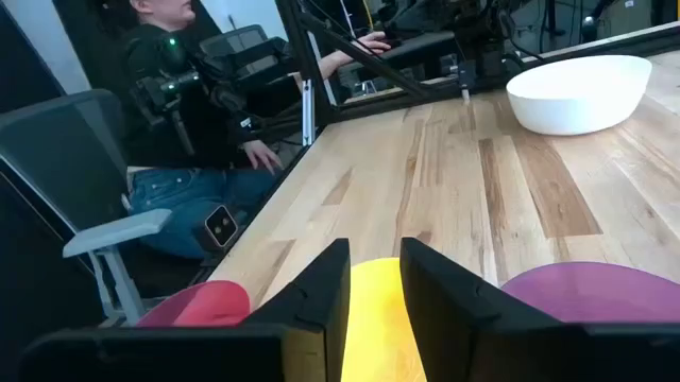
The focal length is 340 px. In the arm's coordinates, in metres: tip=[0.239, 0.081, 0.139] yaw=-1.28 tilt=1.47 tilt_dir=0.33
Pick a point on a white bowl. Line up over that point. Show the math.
White bowl: at (567, 110)
Where the gripper would land: below the image
Gap right in the image ≈ 0.230 m
Gap up in the image ≈ 0.322 m
Image right, in the arm's axes = (cos(yaw), sin(yaw)) = (cos(-1.28), sin(-1.28)) = (0.287, -0.958)
Image up, in the arm's axes = (-sin(yaw), cos(yaw)) = (0.958, 0.287)
Move = gap right · image right + gap up · image up = 0.230 · (0.287, -0.958) + 0.322 · (0.958, 0.287) = (0.374, -0.128) m
Target = tip + move = (0.239, 0.081) + (0.374, -0.128) = (0.613, -0.047) m
Length of the move = √(0.374² + (-0.128)²) = 0.395 m
Lined up before moving (within 0.02 m)? 0.395 ≥ 0.02, so no
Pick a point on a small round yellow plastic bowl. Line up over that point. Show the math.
Small round yellow plastic bowl: at (380, 350)
Where the gripper would land: below the image
Gap right in the image ≈ -0.034 m
Gap up in the image ≈ 0.086 m
Image right, in the arm's axes = (cos(yaw), sin(yaw)) = (cos(-1.28), sin(-1.28)) = (0.287, -0.958)
Image up, in the arm's axes = (-sin(yaw), cos(yaw)) = (0.958, 0.287)
Move = gap right · image right + gap up · image up = -0.034 · (0.287, -0.958) + 0.086 · (0.958, 0.287) = (0.073, 0.057) m
Target = tip + move = (0.239, 0.081) + (0.073, 0.057) = (0.312, 0.138) m
Length of the move = √(0.073² + 0.057²) = 0.093 m
Lined up before moving (within 0.02 m)? 0.093 ≥ 0.02, so no
